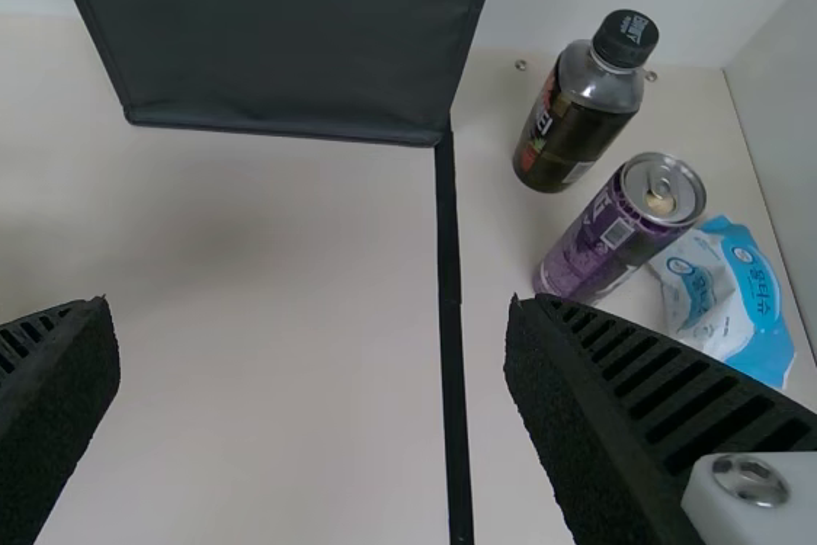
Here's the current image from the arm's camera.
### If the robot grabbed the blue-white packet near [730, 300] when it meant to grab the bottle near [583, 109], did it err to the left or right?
right

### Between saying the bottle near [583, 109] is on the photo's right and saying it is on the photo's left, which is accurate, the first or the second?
the first

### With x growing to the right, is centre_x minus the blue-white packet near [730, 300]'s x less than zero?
yes

